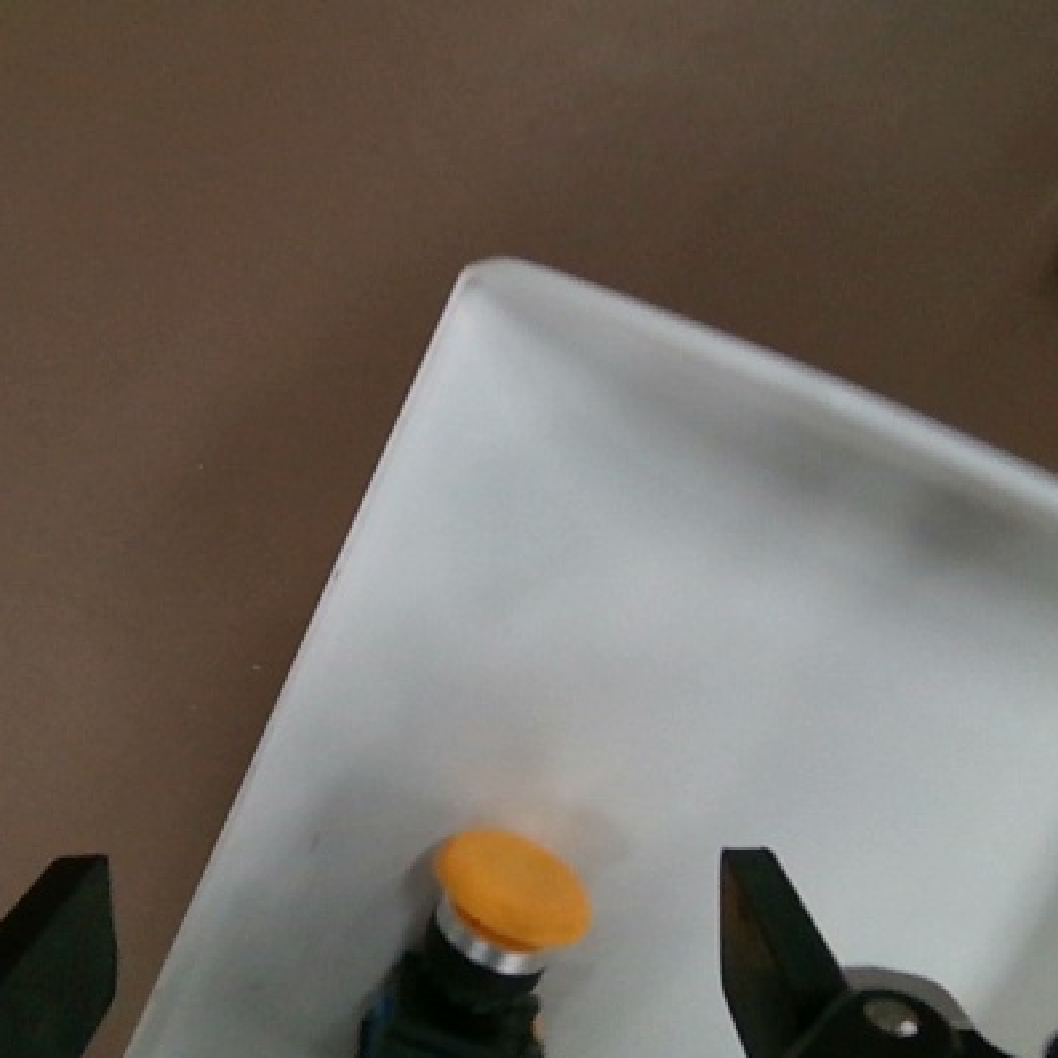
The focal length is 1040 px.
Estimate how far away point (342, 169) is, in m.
0.448
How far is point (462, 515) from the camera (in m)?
0.255
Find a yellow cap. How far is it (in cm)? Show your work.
Position in the image: (518, 896)
Edge pixels: (437, 855), (585, 929)
Apparent size = sqrt((585 - 437)**2 + (929 - 855)**2) = 165 px
Real size ~ 4.3 cm
Distance = focal length * real size / apparent size = 1040 * 4.3 / 165 = 27.1 cm
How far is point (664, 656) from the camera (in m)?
0.268
